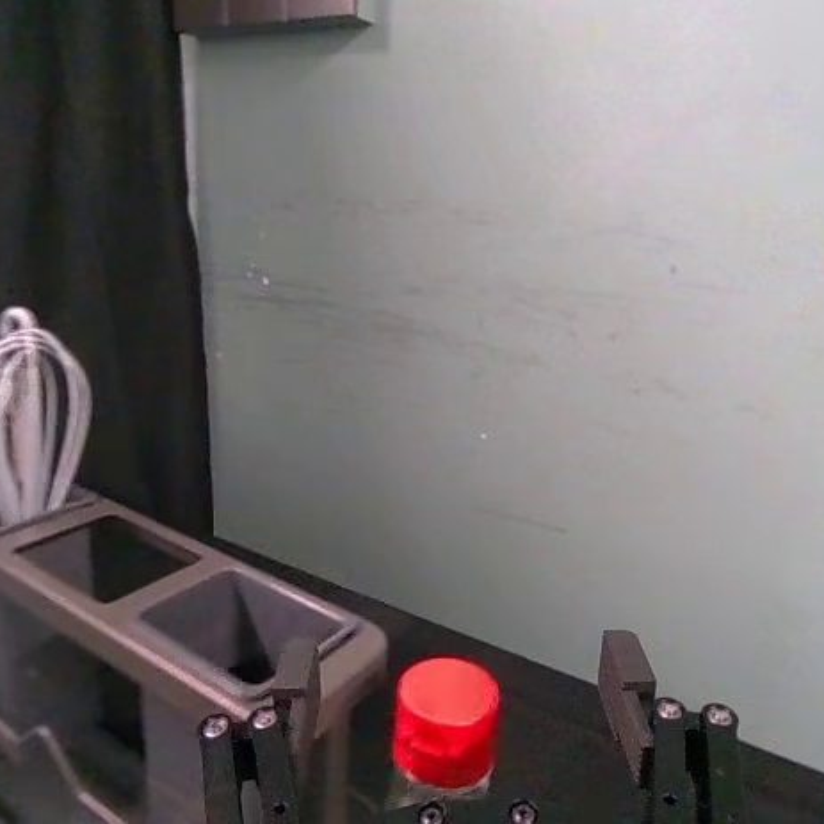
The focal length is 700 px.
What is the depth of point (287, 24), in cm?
77.1
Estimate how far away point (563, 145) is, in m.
0.68
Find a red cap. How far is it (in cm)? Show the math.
Position in the image: (447, 723)
Edges: (392, 723), (498, 731)
Size in the image = sqrt((498 - 392)**2 + (731 - 723)**2) = 106 px
Real size ~ 3.0 cm
Depth = focal length * real size / size in the image = 700 * 3.0 / 106 = 19.8 cm
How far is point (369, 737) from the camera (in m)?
0.41
